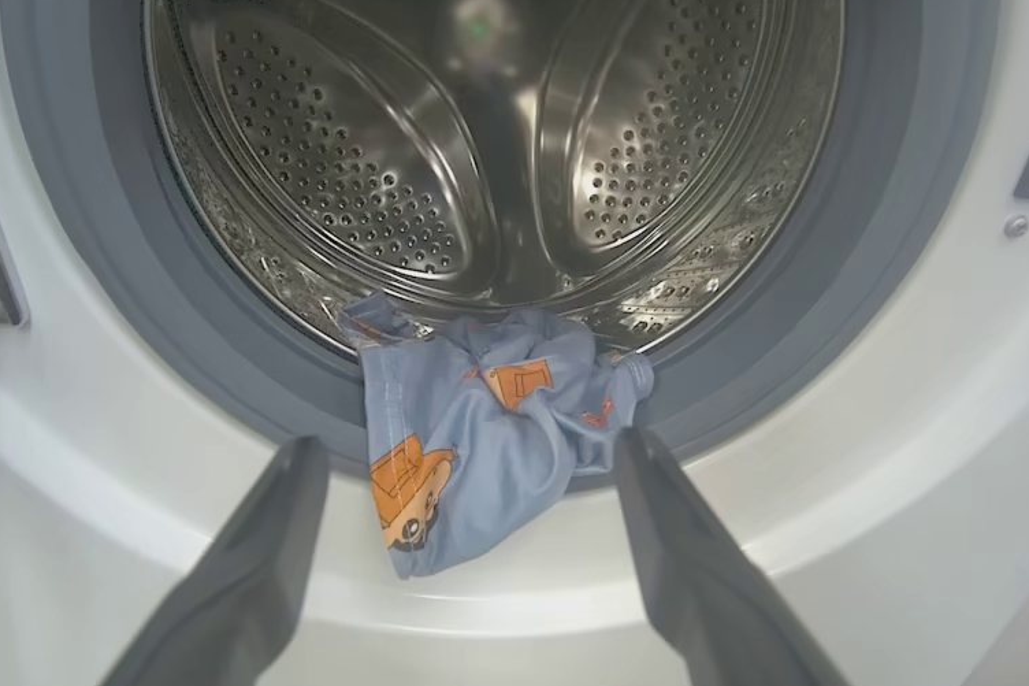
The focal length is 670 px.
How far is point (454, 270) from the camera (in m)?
0.628
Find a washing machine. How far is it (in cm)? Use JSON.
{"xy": [864, 117], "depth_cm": 25.2}
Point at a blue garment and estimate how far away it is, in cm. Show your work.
Pixel: (498, 404)
Edge pixels: (370, 440), (652, 386)
Span in the image = sqrt((652 - 370)**2 + (440 - 386)**2) = 287 px
Real span ~ 13.2 cm
Distance from the camera = focal length * real span / span in the image = 670 * 13.2 / 287 = 30.8 cm
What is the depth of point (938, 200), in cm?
24.8
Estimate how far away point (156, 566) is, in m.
0.313
